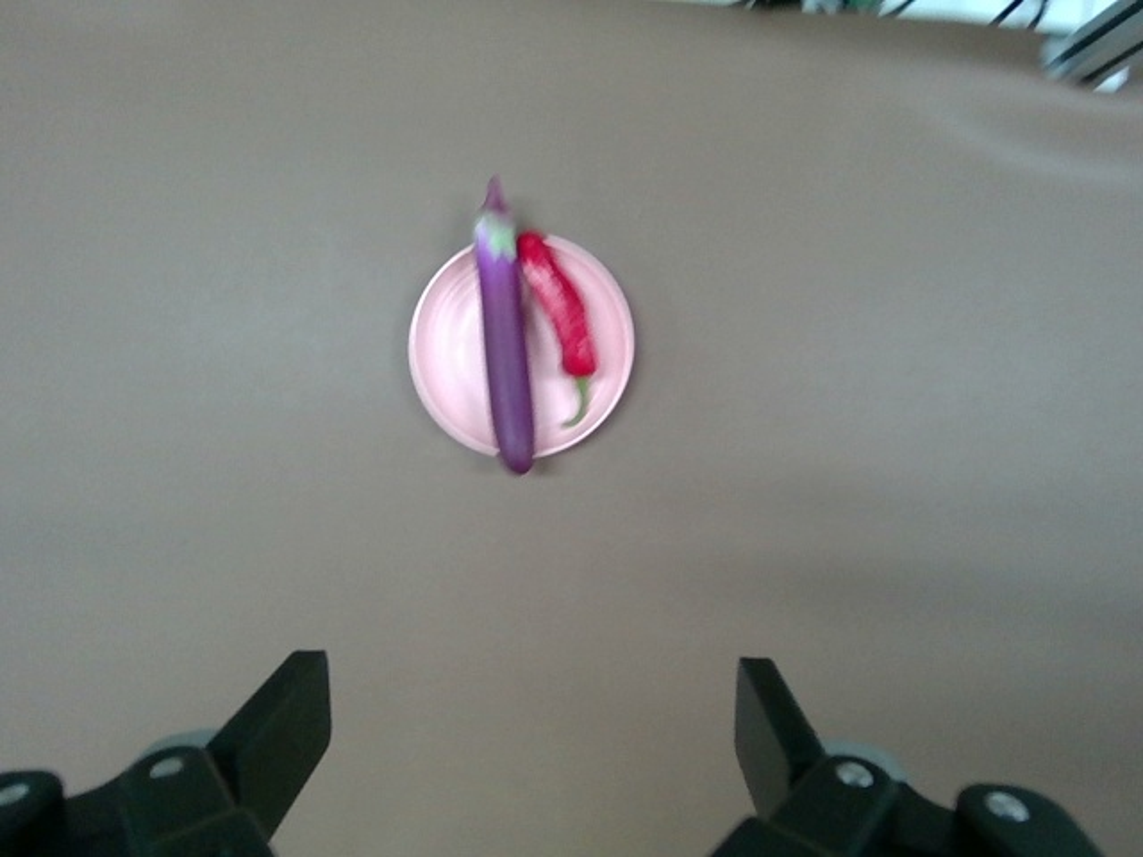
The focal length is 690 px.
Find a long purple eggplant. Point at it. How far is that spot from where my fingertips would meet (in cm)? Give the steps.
Where the fingertips would meet: pixel (533, 697), depth ~ 16.4 cm
Long purple eggplant: pixel (502, 293), depth ~ 57.6 cm
Ahead = object depth - fingertip depth = 57.6 - 16.4 = 41.2 cm
Right of the fingertips ~ -5.2 cm
Down from the fingertips ~ -18.1 cm
Total distance = sqrt(ahead**2 + right**2 + down**2) = sqrt(41.2**2 + (-5.2)**2 + (-18.1)**2) = 45.3 cm
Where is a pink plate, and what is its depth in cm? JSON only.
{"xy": [447, 343], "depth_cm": 63.8}
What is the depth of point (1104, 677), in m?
0.660
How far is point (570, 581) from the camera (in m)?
0.655
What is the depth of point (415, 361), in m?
0.619
